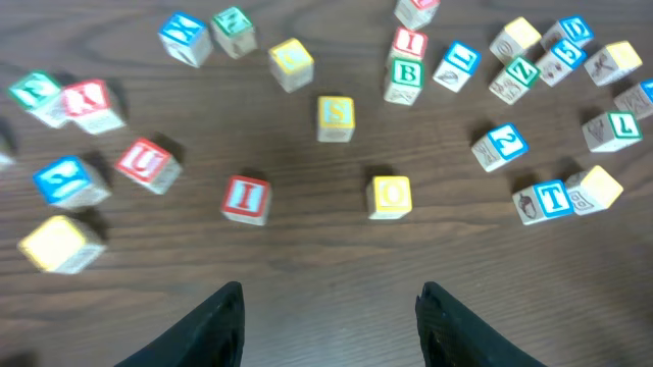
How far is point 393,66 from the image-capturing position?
312 mm

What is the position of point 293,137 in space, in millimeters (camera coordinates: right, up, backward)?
(-33, 44, -310)

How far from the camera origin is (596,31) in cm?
40.1

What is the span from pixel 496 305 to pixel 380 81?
0.236m

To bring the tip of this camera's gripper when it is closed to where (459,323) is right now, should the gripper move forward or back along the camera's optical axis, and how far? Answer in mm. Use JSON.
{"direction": "back", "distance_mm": 26}

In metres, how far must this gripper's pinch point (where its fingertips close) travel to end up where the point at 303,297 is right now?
0.182

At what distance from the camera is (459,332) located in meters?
0.066

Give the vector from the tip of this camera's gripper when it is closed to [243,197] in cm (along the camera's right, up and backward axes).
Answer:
(-6.5, 2.4, -16.1)

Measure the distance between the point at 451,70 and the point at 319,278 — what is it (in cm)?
23.4

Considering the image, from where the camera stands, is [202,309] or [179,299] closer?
[202,309]

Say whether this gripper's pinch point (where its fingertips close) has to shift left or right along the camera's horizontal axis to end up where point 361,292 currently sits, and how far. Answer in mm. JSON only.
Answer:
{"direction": "right", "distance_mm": 28}

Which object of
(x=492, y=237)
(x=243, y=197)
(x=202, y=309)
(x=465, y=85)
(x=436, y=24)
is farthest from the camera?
(x=436, y=24)

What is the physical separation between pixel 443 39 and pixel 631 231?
0.271 metres

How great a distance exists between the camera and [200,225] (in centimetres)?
27.5

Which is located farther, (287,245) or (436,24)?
(436,24)

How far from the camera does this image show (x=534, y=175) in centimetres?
32.5

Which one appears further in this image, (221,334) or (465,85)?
(465,85)

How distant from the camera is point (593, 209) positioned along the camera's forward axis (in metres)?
0.298

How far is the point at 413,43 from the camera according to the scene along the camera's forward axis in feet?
1.061

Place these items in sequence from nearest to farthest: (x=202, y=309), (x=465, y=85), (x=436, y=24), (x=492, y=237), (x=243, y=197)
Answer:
(x=202, y=309), (x=243, y=197), (x=492, y=237), (x=465, y=85), (x=436, y=24)

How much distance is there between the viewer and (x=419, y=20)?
1.160ft

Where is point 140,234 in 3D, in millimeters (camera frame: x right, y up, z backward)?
(-154, -41, -268)

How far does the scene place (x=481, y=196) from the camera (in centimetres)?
31.2

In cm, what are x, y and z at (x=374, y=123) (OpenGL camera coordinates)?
(4.5, 5.9, -32.4)

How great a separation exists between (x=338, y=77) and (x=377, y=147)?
0.274 ft

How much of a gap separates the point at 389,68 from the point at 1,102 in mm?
352

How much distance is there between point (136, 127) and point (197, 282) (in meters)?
0.150
